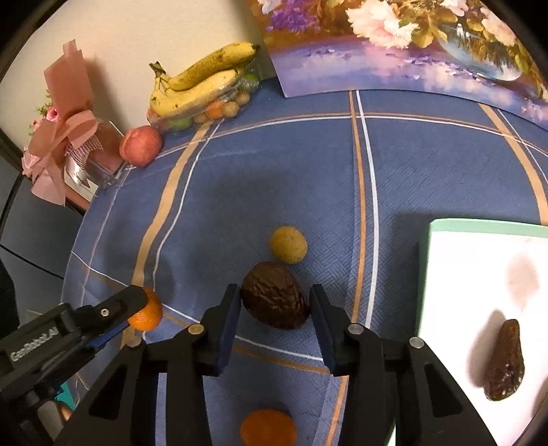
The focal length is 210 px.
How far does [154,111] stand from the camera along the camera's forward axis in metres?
0.274

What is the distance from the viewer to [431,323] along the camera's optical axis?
0.096m

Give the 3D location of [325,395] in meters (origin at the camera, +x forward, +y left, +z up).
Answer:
(0.103, -0.034, -0.103)

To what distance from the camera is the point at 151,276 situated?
19.6 cm

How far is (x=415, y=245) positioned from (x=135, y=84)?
550 millimetres

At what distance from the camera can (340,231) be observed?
0.145 meters

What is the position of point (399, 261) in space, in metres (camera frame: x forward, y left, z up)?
(0.122, -0.084, -0.017)

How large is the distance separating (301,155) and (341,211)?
0.237ft

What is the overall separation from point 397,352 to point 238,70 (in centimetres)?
34.7

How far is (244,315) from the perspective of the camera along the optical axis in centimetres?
14.6

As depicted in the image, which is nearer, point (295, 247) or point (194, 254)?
point (295, 247)

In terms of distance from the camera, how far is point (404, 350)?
62 millimetres

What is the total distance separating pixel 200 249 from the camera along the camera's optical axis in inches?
7.27

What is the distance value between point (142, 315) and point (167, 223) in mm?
123

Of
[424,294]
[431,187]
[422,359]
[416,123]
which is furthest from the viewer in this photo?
[416,123]

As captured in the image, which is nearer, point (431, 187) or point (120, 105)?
point (431, 187)

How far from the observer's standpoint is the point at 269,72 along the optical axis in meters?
0.286
